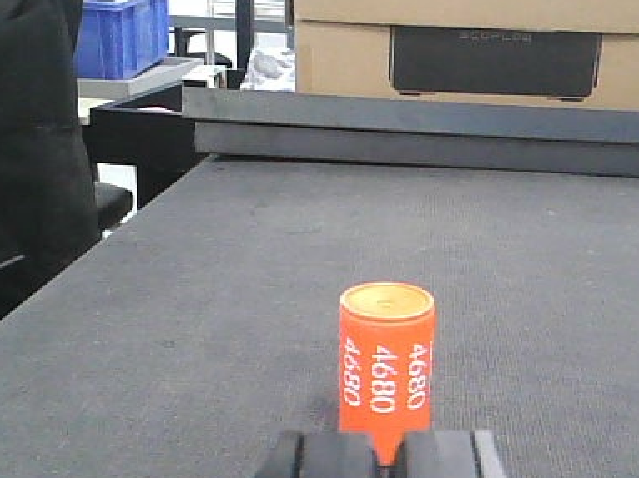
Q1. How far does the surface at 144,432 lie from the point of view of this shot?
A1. 42.4 cm

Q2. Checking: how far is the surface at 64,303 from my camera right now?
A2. 58.8 cm

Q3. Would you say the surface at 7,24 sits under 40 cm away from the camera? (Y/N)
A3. N

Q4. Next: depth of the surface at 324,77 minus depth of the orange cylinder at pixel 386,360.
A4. 57.6 cm

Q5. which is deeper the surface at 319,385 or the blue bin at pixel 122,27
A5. the blue bin at pixel 122,27

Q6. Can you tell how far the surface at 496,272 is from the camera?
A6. 64.5 cm

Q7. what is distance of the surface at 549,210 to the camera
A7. 80.4 cm

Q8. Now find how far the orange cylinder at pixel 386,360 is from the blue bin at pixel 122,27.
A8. 132.3 cm

